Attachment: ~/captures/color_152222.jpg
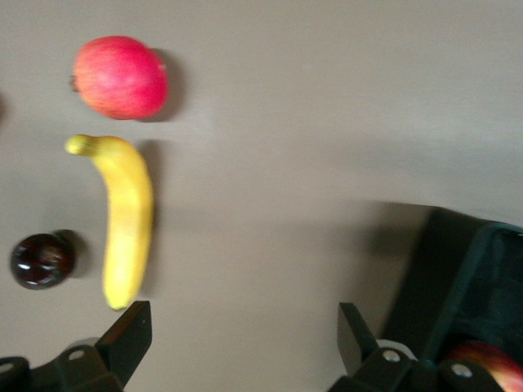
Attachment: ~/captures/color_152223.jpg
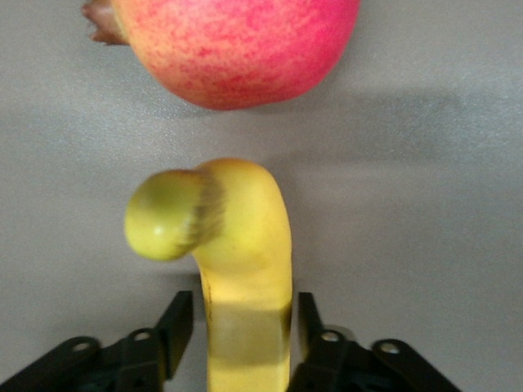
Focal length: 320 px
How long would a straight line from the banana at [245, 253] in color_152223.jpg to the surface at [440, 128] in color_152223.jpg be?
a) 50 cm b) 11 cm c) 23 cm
b) 11 cm
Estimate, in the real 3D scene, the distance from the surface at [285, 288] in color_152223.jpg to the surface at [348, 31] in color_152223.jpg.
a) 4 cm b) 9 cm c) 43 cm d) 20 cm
b) 9 cm
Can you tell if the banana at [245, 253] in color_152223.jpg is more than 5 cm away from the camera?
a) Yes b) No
a) Yes
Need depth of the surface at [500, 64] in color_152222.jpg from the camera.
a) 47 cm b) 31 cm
b) 31 cm
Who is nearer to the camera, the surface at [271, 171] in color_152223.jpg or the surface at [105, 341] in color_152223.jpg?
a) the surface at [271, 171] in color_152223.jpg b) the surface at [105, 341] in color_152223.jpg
a) the surface at [271, 171] in color_152223.jpg
